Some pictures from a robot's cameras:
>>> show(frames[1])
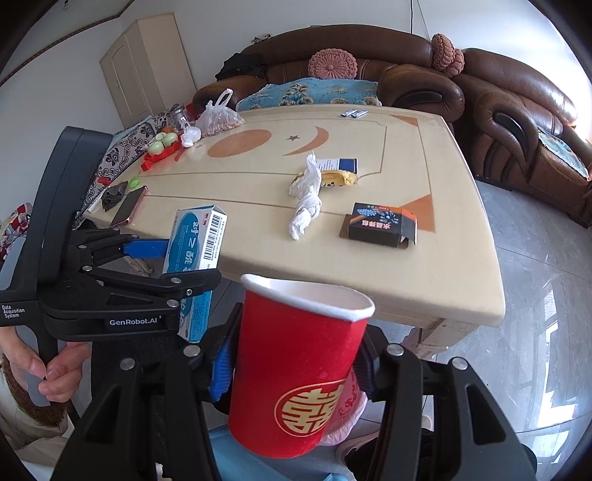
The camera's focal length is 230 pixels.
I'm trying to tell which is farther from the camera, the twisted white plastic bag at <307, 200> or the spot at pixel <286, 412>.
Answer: twisted white plastic bag at <307, 200>
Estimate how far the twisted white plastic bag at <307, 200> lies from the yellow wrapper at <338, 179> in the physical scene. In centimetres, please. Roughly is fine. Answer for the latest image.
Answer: 8
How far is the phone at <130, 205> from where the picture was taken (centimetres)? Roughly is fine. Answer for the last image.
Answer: 50
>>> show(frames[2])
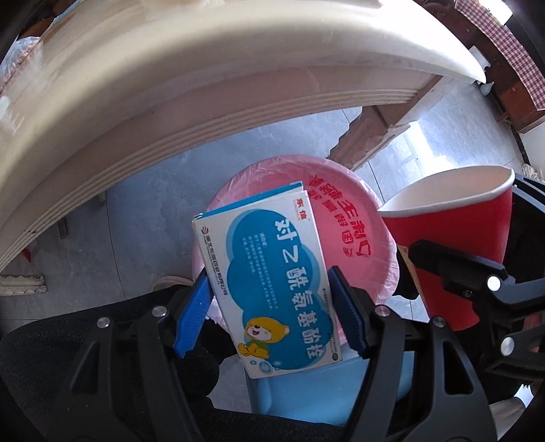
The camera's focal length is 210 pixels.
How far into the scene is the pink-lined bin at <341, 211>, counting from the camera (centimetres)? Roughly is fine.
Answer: 34
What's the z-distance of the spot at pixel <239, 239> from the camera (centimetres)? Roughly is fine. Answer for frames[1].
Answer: 35
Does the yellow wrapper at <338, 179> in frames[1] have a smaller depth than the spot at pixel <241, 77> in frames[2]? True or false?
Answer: False
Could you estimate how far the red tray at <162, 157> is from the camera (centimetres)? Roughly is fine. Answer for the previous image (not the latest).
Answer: 71
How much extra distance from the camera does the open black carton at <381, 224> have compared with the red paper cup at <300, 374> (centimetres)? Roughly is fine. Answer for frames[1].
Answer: 21
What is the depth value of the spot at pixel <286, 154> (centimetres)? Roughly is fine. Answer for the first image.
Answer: 52
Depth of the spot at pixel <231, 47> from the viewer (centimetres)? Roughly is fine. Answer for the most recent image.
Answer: 7
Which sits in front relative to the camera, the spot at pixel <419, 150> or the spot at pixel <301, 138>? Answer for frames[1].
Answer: spot at pixel <419, 150>
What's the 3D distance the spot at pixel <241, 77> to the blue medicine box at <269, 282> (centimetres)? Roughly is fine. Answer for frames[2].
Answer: 11
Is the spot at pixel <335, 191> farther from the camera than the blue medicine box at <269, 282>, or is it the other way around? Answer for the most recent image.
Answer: spot at pixel <335, 191>
